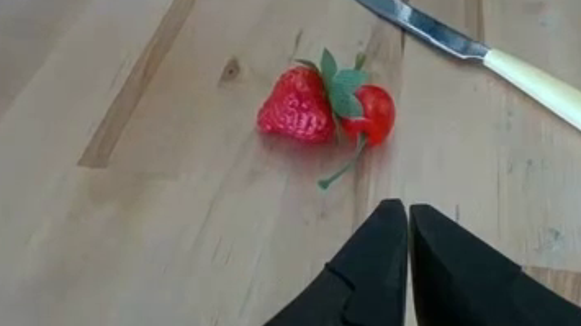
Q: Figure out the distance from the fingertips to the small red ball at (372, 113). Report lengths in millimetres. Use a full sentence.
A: Distance from the claw tips to the small red ball at (372, 113) is estimated at 119 mm.
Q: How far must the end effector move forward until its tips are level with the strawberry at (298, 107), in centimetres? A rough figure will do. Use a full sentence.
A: The gripper's remaining advance to be level with the strawberry at (298, 107) is 11 cm.
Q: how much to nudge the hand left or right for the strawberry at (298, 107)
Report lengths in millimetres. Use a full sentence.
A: In the left-right direction, the strawberry at (298, 107) is displaced from the claw by 36 mm left.
